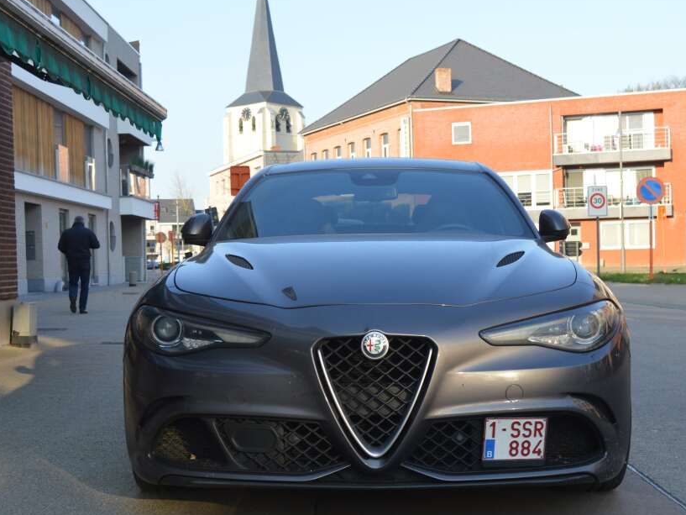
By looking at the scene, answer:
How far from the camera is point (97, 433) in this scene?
515cm

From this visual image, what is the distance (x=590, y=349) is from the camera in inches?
129

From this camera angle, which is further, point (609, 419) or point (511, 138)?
point (511, 138)

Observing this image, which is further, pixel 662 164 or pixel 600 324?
pixel 662 164

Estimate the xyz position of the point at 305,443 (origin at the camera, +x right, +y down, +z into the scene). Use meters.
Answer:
(-0.13, 0.64, 3.16)

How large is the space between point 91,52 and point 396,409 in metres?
6.17

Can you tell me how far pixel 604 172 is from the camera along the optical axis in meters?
56.0

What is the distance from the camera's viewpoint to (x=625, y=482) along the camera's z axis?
4.05 metres

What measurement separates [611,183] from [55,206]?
36.0m

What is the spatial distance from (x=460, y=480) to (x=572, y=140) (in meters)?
54.9

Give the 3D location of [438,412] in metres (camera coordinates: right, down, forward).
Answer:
(0.32, 0.51, 3.07)

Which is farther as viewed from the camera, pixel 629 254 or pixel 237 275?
pixel 629 254

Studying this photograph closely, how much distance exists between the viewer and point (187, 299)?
345 cm

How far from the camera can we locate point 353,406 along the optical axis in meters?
3.10

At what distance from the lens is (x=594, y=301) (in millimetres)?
3444

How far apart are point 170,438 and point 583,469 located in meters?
1.47

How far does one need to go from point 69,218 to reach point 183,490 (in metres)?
30.7

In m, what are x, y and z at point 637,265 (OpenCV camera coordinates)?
(16.91, 0.49, 53.37)

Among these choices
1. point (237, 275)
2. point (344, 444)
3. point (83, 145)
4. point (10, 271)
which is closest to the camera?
point (344, 444)

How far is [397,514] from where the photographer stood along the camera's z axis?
359 cm

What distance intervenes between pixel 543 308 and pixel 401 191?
173 centimetres

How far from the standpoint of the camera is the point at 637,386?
692cm

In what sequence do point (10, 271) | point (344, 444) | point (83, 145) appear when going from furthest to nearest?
point (83, 145) → point (10, 271) → point (344, 444)
